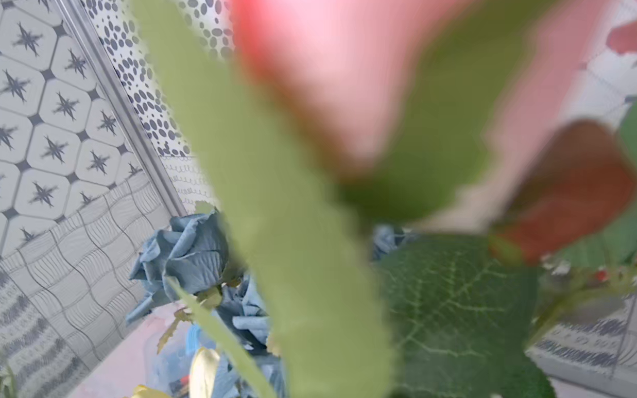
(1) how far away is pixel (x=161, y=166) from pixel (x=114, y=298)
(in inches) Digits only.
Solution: 11.7
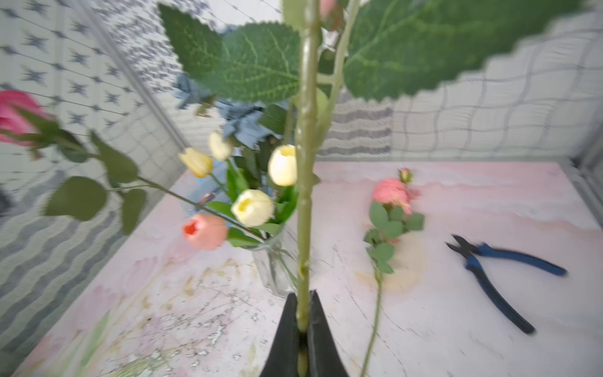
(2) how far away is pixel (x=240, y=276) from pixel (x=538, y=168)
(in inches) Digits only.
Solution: 27.5
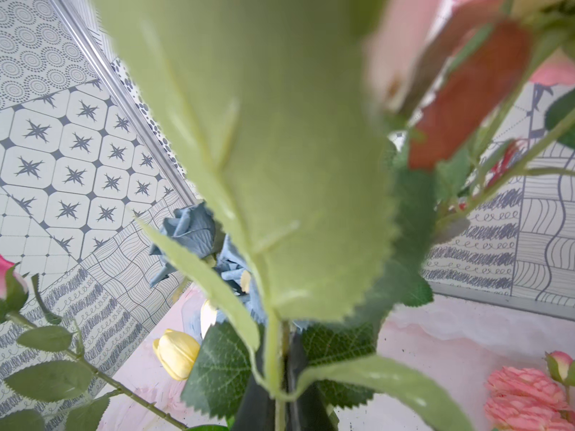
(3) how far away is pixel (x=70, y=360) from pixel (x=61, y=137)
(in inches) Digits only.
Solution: 23.3
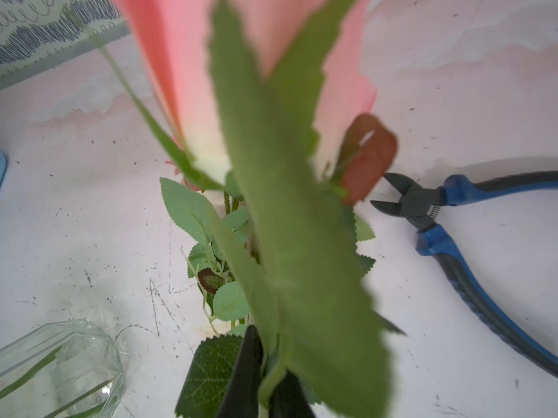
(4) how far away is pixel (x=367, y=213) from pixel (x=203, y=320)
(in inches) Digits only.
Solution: 6.6
